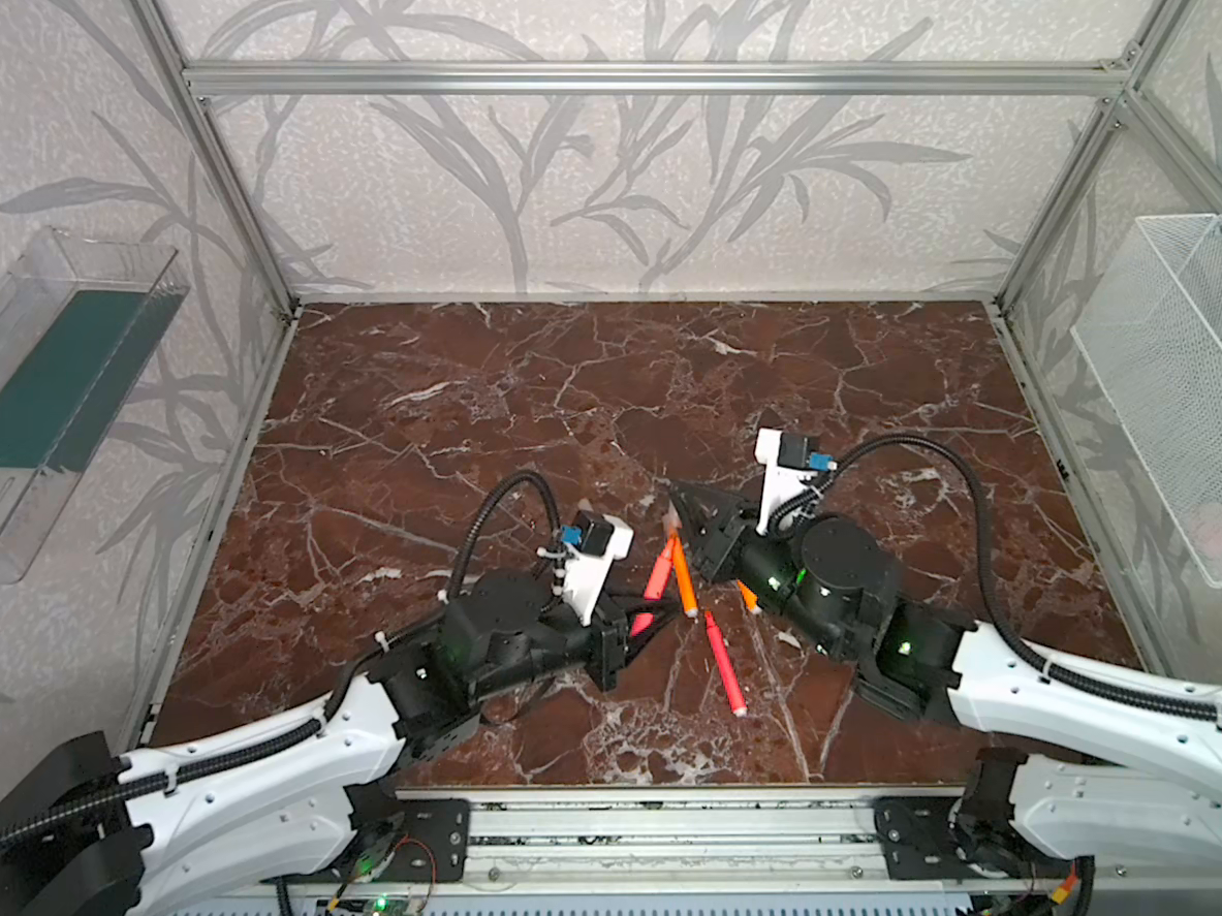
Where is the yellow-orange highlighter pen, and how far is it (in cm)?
(688, 597), 90.7 cm
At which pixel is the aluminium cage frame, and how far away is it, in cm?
(279, 285), 122.6 cm
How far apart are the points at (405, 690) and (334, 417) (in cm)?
58.1
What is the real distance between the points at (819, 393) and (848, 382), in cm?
5.0
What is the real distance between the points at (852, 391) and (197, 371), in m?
0.93
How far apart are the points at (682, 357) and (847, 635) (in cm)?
61.1
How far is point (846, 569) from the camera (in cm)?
55.1
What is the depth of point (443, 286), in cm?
126.8
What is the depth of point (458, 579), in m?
0.58
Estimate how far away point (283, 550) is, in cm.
95.9
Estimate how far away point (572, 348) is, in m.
1.18
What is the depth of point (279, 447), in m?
1.06
